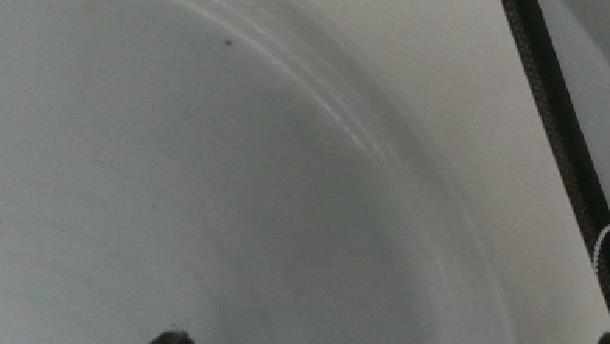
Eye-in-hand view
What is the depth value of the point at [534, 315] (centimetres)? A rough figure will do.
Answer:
11
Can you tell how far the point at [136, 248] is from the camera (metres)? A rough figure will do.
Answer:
0.12
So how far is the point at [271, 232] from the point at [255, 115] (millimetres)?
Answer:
20
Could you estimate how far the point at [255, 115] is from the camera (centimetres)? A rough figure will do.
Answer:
12
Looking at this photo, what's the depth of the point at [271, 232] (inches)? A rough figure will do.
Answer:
5
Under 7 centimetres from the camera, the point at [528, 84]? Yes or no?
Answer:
no
